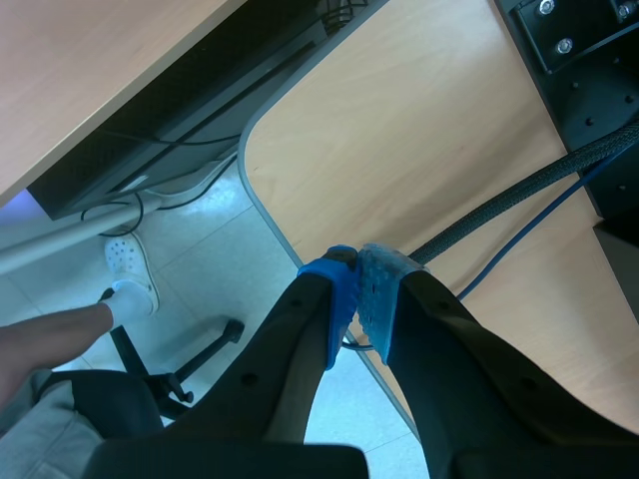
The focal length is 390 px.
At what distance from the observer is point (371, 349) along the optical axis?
379 millimetres

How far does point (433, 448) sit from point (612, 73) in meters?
0.318

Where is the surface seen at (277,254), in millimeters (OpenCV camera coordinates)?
(-142, 25, 1209)

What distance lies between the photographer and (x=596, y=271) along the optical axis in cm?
33.4

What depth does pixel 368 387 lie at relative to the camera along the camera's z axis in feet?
3.965

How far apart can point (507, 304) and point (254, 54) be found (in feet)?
1.366

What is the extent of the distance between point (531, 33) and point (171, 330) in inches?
51.65

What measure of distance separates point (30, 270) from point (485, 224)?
147.7 cm

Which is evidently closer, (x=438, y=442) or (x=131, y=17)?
(x=438, y=442)

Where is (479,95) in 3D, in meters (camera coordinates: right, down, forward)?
(0.125, -0.121, 0.310)

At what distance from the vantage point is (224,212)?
1.181 metres

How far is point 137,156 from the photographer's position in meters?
0.586

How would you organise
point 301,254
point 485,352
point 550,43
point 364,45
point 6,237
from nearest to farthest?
point 485,352 → point 550,43 → point 364,45 → point 301,254 → point 6,237

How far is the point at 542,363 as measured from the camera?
0.368 m

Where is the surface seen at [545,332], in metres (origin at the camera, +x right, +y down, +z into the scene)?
(0.205, 0.079, 0.359)

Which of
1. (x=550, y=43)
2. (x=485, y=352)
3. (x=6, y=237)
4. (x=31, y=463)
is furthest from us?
(x=6, y=237)

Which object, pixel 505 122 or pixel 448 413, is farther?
pixel 505 122

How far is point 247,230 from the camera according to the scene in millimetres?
1191

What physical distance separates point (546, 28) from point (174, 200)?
3.580 feet

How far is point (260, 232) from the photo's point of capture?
46.88 inches

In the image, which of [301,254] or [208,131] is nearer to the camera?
[301,254]

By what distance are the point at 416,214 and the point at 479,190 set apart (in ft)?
0.183

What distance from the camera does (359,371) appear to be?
1198mm
